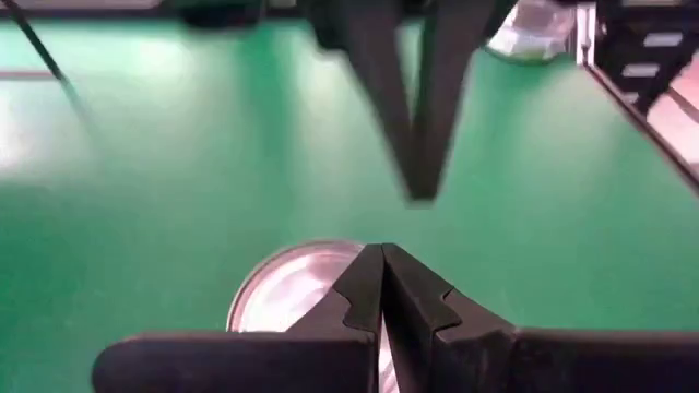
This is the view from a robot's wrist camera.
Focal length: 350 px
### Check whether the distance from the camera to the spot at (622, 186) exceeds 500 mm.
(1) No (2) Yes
(1) No

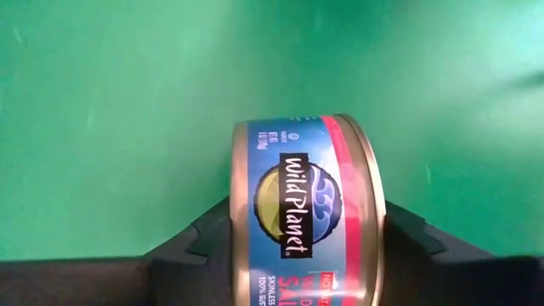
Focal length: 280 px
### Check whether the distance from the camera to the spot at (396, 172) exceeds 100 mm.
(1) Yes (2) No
(1) Yes

